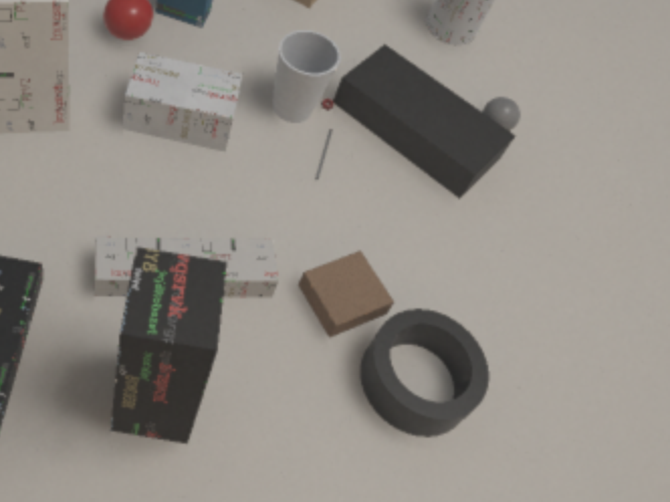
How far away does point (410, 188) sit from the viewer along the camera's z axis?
0.999m

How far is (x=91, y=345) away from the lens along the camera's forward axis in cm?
80.6

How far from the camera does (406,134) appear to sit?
39.10 inches

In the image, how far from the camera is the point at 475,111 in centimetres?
101.9

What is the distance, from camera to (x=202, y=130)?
0.931m

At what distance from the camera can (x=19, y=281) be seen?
0.784 metres
